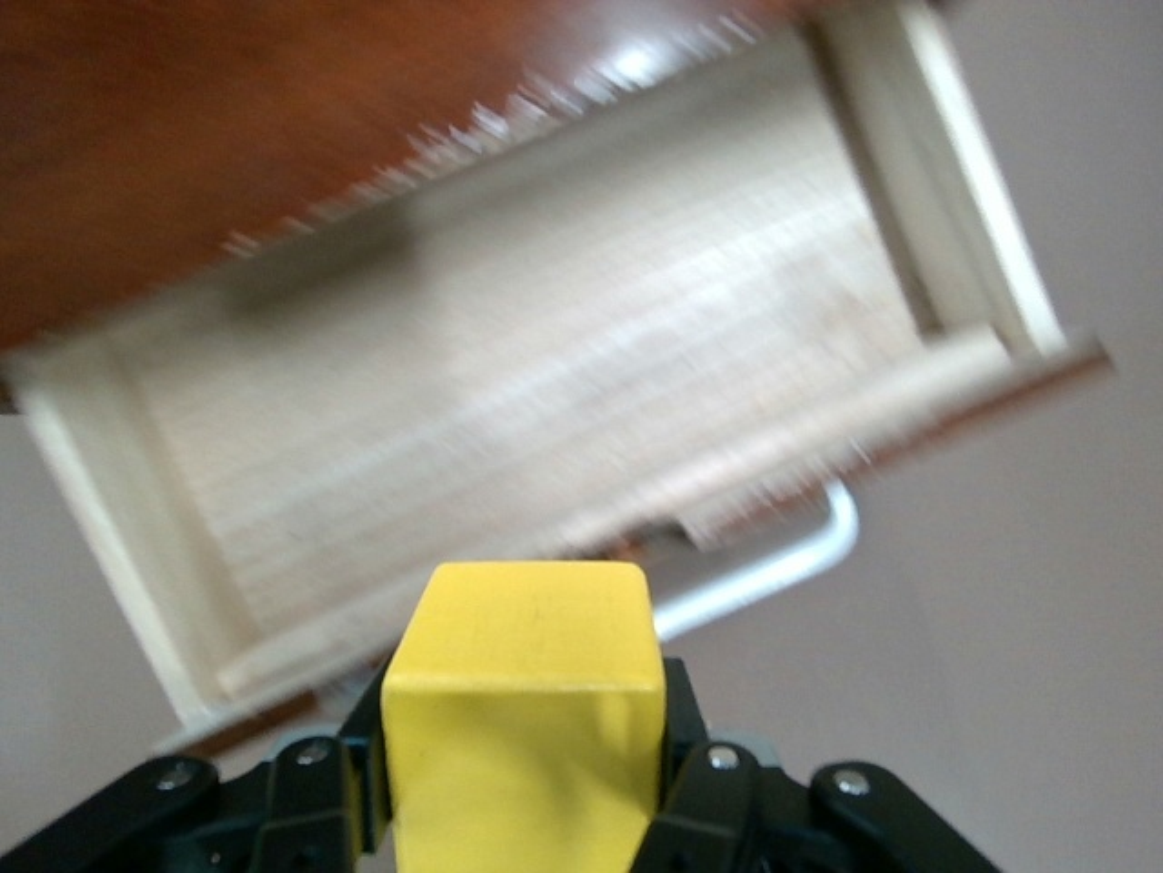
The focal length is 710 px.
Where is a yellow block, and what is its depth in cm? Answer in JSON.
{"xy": [527, 686], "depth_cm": 12.1}
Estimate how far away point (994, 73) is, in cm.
39.6
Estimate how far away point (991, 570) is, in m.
0.403
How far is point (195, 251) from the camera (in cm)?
18.7
